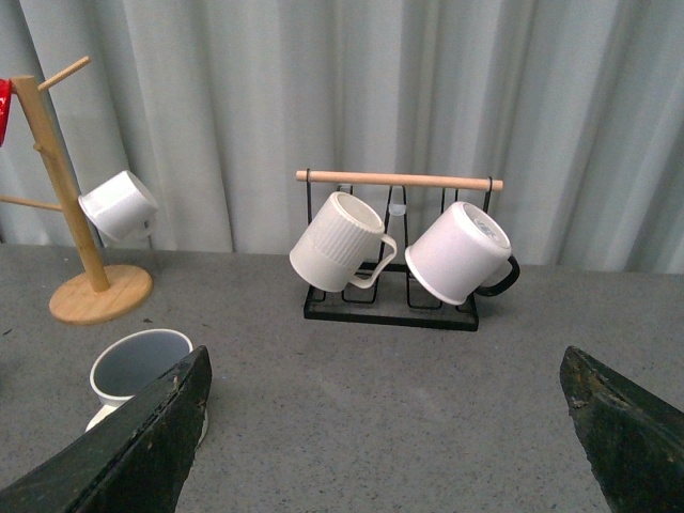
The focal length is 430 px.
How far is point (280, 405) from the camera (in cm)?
43.9
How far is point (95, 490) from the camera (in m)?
0.06
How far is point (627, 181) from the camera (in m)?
0.61
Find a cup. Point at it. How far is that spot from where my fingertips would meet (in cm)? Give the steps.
Where the fingertips would meet: pixel (376, 357), depth ≈ 10.0 cm
Cup: pixel (345, 230), depth ≈ 47.1 cm
Forward = object depth - fingertip depth = 47.1 - 10.0 = 37.1 cm
Right of the fingertips ≈ -0.5 cm
Down from the fingertips ≈ -5.7 cm
Total distance = √(forward² + right² + down²) = √(37.1² + (-0.5)² + (-5.7)²) = 37.5 cm
